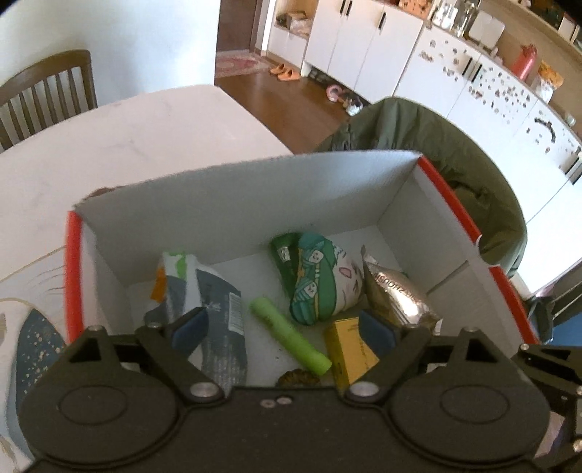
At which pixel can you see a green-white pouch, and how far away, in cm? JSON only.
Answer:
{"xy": [320, 280], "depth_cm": 20.8}

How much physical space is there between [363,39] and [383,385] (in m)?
2.167

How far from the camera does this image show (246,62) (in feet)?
7.225

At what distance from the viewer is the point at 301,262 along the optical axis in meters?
0.224

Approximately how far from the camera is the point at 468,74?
1.046 meters

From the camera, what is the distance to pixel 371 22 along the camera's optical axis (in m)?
1.341

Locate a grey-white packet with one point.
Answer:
(210, 309)

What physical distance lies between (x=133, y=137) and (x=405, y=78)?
177.2cm

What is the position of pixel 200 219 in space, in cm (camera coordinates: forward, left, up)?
(18.8, 6.1, 2.1)

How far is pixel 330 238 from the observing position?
0.921 feet

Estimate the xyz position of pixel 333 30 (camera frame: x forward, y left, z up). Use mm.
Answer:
(1617, -378, 1737)

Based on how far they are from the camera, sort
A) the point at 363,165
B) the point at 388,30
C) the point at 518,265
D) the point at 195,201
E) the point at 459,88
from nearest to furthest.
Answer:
the point at 195,201 → the point at 363,165 → the point at 518,265 → the point at 459,88 → the point at 388,30

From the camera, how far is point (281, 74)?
209.4 centimetres

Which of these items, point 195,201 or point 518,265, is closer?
point 195,201

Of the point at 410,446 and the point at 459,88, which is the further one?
the point at 459,88

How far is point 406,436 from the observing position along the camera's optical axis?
41mm

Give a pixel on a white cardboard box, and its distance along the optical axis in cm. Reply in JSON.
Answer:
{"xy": [232, 204], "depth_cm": 18.9}

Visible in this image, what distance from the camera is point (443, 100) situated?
1276 millimetres

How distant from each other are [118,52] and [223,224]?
1.076 meters

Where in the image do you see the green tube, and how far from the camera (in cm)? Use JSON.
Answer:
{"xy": [289, 337], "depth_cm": 20.7}

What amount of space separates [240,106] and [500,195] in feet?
1.683
